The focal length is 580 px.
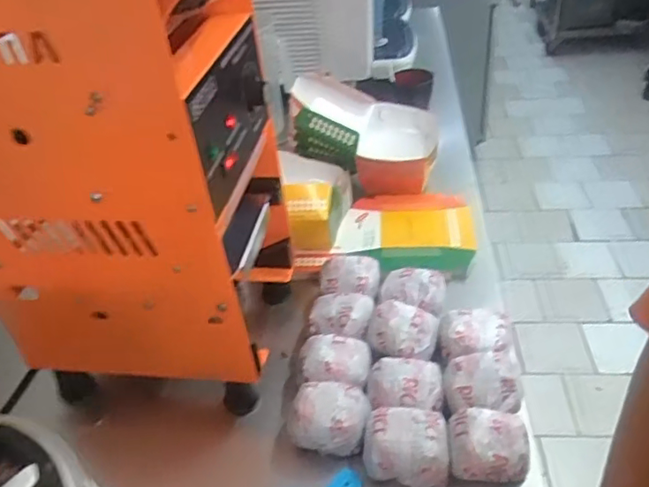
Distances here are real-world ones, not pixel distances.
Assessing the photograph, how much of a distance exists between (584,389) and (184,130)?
1.541 meters

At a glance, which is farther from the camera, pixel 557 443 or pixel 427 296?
pixel 557 443

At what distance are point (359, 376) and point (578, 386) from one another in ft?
4.099

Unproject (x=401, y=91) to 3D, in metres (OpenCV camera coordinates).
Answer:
(0.137, -0.271, 1.031)

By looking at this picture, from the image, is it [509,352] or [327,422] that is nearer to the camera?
[327,422]

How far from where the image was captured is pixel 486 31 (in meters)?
2.032

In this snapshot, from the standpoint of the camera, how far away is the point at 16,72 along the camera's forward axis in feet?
1.420

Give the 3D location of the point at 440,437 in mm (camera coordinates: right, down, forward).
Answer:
(111, 185, 551)

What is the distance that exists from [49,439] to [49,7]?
0.959ft

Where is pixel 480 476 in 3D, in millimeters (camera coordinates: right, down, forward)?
(145, 216, 534)

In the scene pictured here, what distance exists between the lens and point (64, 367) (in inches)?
25.54

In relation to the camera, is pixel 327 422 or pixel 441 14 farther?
pixel 441 14

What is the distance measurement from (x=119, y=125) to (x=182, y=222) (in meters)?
0.096

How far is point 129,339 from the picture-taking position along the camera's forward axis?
23.79 inches

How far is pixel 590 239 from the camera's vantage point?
218.0 cm

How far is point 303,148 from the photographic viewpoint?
3.115 feet

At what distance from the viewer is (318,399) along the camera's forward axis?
590 mm

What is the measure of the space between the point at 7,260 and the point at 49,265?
4.3cm

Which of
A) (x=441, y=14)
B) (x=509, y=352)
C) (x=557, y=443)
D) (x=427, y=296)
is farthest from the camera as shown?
(x=441, y=14)

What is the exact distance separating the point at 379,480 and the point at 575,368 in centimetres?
131.8

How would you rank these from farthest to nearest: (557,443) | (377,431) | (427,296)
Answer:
(557,443) → (427,296) → (377,431)

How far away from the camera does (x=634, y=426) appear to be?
0.418 metres

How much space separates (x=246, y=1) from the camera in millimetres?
577
